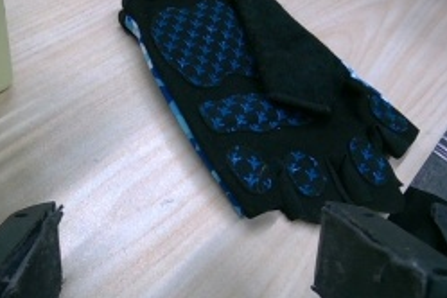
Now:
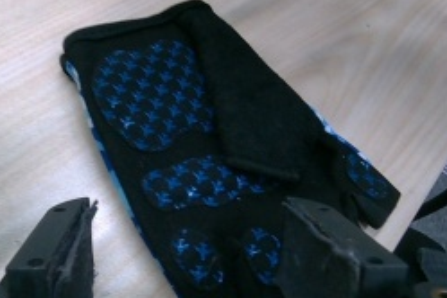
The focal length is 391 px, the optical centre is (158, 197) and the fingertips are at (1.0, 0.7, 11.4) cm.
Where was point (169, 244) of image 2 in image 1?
[225, 157]
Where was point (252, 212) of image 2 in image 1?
[291, 139]
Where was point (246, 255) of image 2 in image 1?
[288, 172]
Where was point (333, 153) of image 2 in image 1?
[358, 94]
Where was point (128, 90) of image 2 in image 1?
[181, 38]
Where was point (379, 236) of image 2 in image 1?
[401, 166]
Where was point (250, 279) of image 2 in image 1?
[292, 190]
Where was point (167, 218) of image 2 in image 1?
[222, 138]
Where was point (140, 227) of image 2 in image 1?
[199, 145]
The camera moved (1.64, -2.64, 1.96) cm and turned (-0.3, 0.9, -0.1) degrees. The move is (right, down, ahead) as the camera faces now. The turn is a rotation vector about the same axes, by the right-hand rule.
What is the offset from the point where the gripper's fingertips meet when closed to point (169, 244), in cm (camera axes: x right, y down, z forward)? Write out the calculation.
In image 1: (225, 157)
Lens distortion: small
Corrected for the turn = (225, 157) rotated by (0.3, -0.9, 0.1) degrees = (219, 155)
Parallax in y = 155 - 244 = -89 px
Pixels from centre = 155 - 197 = -42 px
Depth = (focal length * move down - pixels from centre * move ahead) / parallax = (391 * (-2.64) - (-42) * 1.96) / (-89) = (-1032.24 - (-82.32)) / (-89) = -949.92 / (-89) = 10.7 cm
Right of the camera = (x - centre x) * depth / focal length = (169 - 158) * 10.7 / 391 = 0.3 cm
Down from the camera = (y - centre y) * depth / focal length = (244 - 197) * 10.7 / 391 = 1.3 cm
Offset = (right, down, depth) - fingertips = (0.3, 1.3, 10.7) - (1.0, 0.7, 11.4) = (-0.7, 0.6, -0.7) cm
Would closing now pinch that exact spot? yes
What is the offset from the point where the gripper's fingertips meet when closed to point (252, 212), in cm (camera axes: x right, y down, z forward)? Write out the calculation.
In image 1: (291, 139)
Lens distortion: small
Corrected for the turn = (291, 139) rotated by (0.3, -0.9, 0.1) degrees = (284, 137)
Parallax in y = 137 - 212 = -75 px
Pixels from centre = 137 - 197 = -60 px
Depth = (focal length * move down - pixels from centre * move ahead) / parallax = (391 * (-2.64) - (-60) * 1.96) / (-75) = (-1032.24 - (-117.6)) / (-75) = -914.64 / (-75) = 12.2 cm
Right of the camera = (x - centre x) * depth / focal length = (252 - 158) * 12.2 / 391 = 2.9 cm
Down from the camera = (y - centre y) * depth / focal length = (212 - 197) * 12.2 / 391 = 0.5 cm
Offset = (right, down, depth) - fingertips = (2.9, 0.5, 12.2) - (1.0, 0.7, 11.4) = (1.9, -0.2, 0.8) cm
Would closing now pinch that exact spot? maybe
